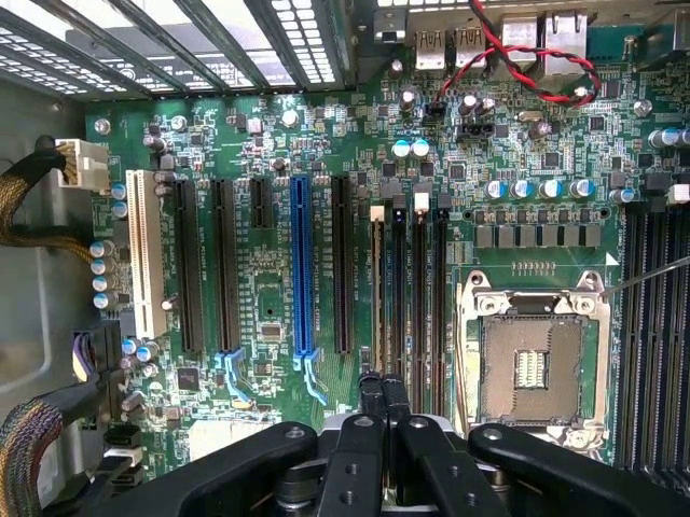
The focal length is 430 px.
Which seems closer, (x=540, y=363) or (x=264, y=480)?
(x=264, y=480)

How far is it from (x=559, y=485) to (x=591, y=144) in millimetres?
174

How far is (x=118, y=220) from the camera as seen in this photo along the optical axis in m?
0.220

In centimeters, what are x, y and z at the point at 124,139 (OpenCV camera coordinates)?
(-11.5, -6.5, 22.1)

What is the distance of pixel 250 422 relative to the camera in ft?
0.750

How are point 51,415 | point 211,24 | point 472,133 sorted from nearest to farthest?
1. point 211,24
2. point 51,415
3. point 472,133

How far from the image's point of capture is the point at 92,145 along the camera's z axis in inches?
8.24

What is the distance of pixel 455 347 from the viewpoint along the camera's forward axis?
0.710ft

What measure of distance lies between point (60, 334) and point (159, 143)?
0.357ft

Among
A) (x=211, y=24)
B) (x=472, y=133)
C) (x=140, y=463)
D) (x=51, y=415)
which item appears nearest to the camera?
(x=211, y=24)

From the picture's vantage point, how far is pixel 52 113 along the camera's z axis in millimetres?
210

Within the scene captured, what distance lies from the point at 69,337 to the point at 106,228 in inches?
2.34

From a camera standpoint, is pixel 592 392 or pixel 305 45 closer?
pixel 305 45

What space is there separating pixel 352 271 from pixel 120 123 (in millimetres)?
144

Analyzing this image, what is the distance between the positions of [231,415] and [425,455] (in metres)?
0.168

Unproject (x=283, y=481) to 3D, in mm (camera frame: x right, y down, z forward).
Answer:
(-14, 49, 95)

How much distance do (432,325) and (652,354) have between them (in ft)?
0.358

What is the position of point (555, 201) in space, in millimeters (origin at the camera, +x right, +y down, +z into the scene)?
(104, -30, 208)

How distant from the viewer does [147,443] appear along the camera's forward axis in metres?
0.238

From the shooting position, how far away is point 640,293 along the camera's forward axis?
20.8 centimetres

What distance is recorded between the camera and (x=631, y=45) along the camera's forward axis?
7.68 inches

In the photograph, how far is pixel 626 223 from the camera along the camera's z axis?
20.5 cm
